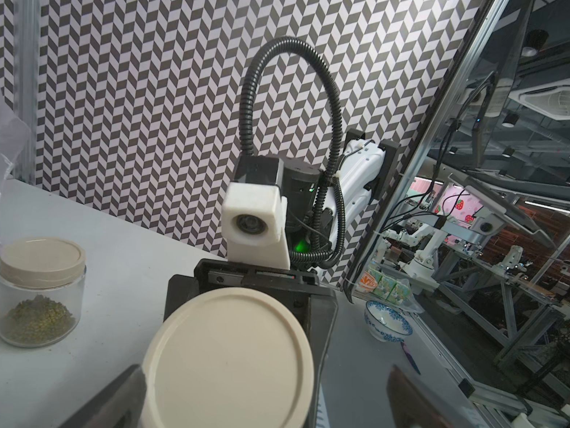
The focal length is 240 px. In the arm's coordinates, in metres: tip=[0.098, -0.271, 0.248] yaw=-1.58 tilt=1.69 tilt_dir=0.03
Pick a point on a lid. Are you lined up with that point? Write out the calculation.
Lid: at (227, 366)
Where the gripper would land if lowered straight down: (232, 413)
Error right in the picture ≈ -0.005 m
Error up in the picture ≈ 0.018 m
Picture right, in the arm's axes = (cos(yaw), sin(yaw)) = (cos(-1.58), sin(-1.58)) = (-0.009, -1.000)
Picture up, in the arm's axes = (-sin(yaw), cos(yaw)) = (1.000, -0.009)
Move = error right * picture right + error up * picture up = -0.005 * (-0.009, -1.000) + 0.018 * (1.000, -0.009) = (0.018, 0.005) m
Target = tip + move = (0.098, -0.271) + (0.018, 0.005) = (0.116, -0.266) m
Length of the move = sqrt(0.018^2 + 0.005^2) = 0.019 m
Lined up (within 0.02 m)? 0.019 < 0.02, so yes
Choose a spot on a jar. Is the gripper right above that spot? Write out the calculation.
Jar: at (41, 270)
Where the gripper would land if lowered straight down: (232, 413)
Error right in the picture ≈ -0.207 m
Error up in the picture ≈ 0.169 m
Picture right, in the arm's axes = (cos(yaw), sin(yaw)) = (cos(-1.58), sin(-1.58)) = (-0.009, -1.000)
Picture up, in the arm's axes = (-sin(yaw), cos(yaw)) = (1.000, -0.009)
Move = error right * picture right + error up * picture up = -0.207 * (-0.009, -1.000) + 0.169 * (1.000, -0.009) = (0.171, 0.205) m
Target = tip + move = (0.098, -0.271) + (0.171, 0.205) = (0.269, -0.066) m
Length of the move = sqrt(0.171^2 + 0.205^2) = 0.267 m
Lined up (within 0.02 m)? 0.267 >= 0.02, so no
